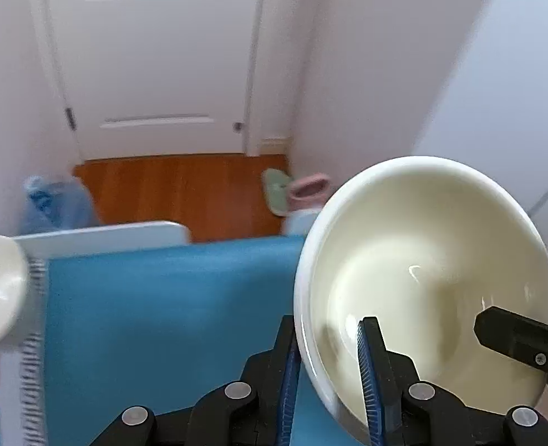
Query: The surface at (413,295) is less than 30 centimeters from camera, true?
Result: yes
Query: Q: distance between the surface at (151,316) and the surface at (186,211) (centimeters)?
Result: 112.1 centimeters
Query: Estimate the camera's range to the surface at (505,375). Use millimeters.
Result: 129 millimeters
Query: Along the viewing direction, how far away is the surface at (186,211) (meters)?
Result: 1.390 meters
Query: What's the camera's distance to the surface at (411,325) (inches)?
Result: 6.2 inches
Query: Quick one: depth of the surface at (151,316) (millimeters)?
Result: 305 millimeters
